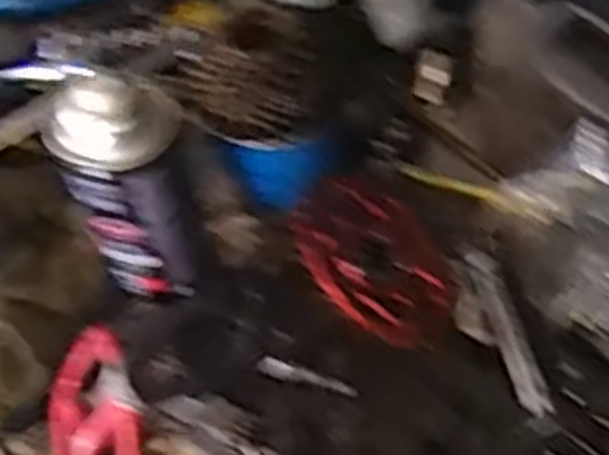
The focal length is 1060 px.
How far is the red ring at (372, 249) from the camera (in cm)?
64.5
